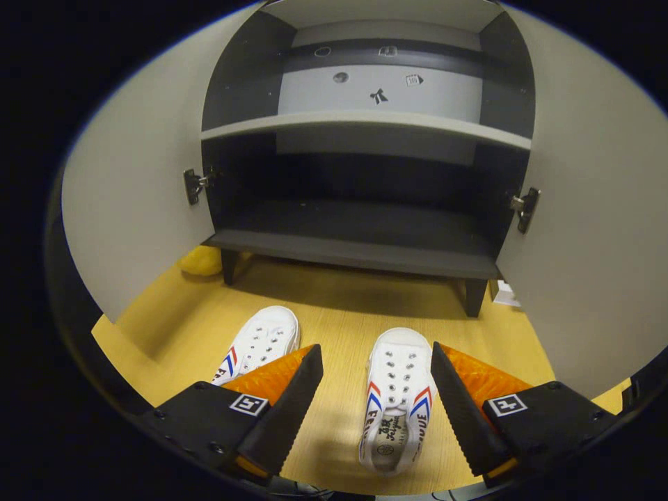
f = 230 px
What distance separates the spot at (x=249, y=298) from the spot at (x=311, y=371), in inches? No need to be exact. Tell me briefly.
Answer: Straight line: 11in.
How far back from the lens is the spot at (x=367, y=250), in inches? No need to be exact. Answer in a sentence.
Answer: It's roughly 11in from the lens.
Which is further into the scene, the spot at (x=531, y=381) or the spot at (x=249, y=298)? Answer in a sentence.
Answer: The spot at (x=249, y=298) lies farther out.
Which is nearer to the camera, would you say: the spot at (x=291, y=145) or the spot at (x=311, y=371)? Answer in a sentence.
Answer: It's the spot at (x=311, y=371).
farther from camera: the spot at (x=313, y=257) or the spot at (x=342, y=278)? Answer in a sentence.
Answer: The spot at (x=342, y=278) is the farther one.
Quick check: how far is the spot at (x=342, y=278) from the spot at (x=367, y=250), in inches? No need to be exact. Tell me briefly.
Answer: Close to 6in.
